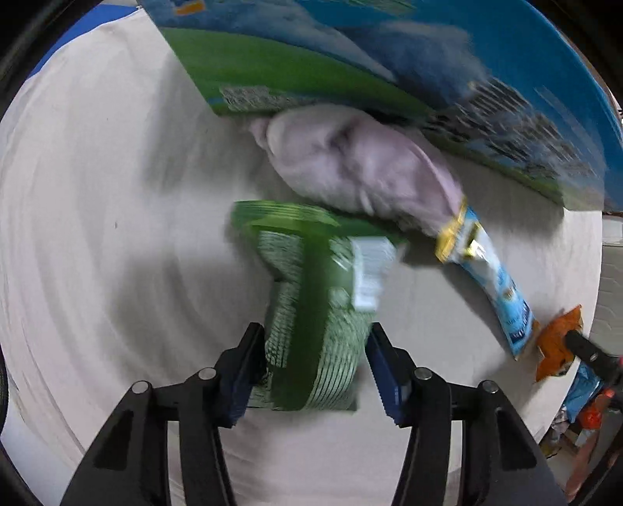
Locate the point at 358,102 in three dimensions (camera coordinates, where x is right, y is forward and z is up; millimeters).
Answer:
(19, 87, 72)

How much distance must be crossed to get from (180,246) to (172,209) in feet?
0.062

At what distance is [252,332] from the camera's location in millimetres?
91

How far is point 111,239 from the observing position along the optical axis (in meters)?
0.097

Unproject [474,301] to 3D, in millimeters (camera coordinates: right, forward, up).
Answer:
(99, 122, -23)

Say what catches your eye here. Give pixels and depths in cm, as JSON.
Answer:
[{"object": "long light blue packet", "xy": [490, 280], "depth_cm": 10.8}, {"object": "rolled pale purple cloth", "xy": [362, 163], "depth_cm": 7.7}, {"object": "green snack bag", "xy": [319, 311], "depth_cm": 7.3}]

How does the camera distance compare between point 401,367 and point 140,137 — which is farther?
point 140,137

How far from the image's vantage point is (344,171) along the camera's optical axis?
8.2 centimetres

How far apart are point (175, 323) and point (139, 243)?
46mm

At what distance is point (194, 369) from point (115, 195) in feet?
0.354

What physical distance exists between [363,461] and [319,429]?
0.054 m

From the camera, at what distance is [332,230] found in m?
0.076

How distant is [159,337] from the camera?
10.5 centimetres

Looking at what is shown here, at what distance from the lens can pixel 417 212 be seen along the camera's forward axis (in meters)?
0.087

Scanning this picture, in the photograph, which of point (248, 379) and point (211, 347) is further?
point (211, 347)

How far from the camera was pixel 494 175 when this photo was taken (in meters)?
0.118

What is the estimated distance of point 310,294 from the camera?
2.89 inches

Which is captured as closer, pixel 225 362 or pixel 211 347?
pixel 225 362
